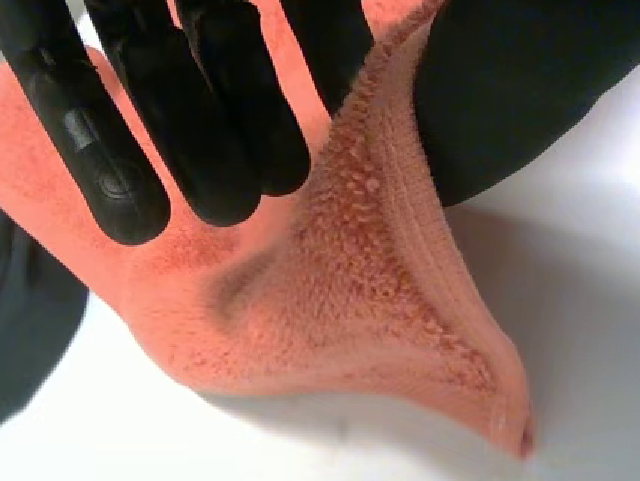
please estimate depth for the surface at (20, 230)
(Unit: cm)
Roughly 31.8 cm.

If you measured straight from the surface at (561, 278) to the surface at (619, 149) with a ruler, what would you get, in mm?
~41 mm

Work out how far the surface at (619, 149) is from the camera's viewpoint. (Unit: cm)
Around 16.6 cm.

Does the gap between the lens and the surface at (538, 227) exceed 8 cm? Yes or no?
yes

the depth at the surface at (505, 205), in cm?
Its depth is about 17.5 cm.

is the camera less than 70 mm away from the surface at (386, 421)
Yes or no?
no

